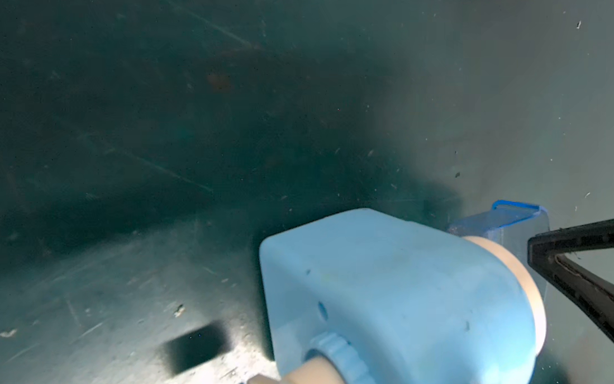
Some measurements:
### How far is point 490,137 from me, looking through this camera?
0.196 m

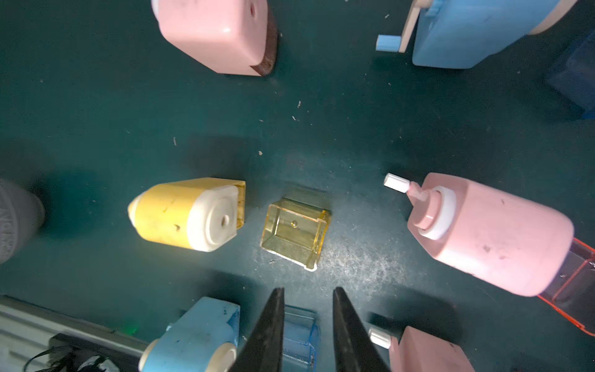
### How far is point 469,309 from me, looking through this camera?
0.204 m

